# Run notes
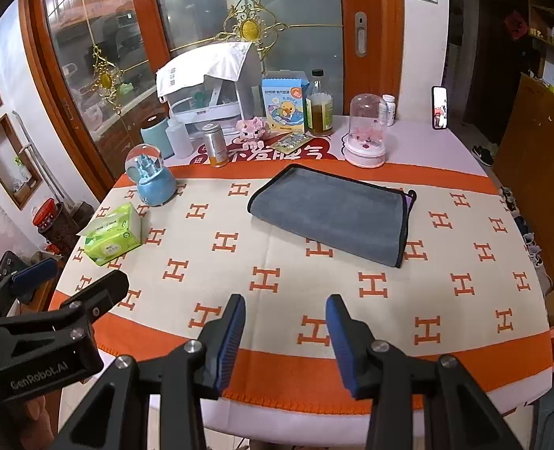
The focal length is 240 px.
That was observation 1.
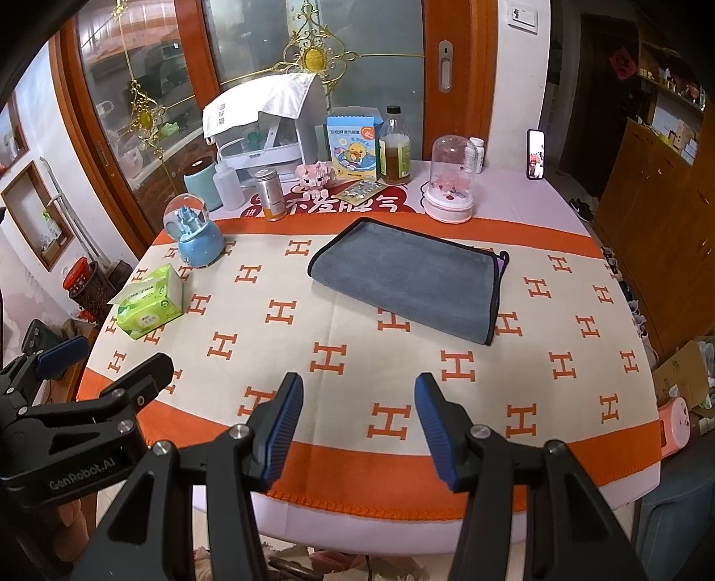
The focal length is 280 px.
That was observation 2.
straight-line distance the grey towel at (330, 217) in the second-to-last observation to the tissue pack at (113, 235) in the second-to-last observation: 44.4 cm
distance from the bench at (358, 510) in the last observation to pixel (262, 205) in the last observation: 57.7 cm
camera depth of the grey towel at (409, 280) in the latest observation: 42.4 cm
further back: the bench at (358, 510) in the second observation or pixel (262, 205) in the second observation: Pixel (262, 205) in the second observation
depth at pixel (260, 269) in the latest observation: 48.0 cm
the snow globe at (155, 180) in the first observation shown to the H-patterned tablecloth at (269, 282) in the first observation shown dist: 36.3 cm
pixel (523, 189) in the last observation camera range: 61.1 cm
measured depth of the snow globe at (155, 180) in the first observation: 51.0 cm
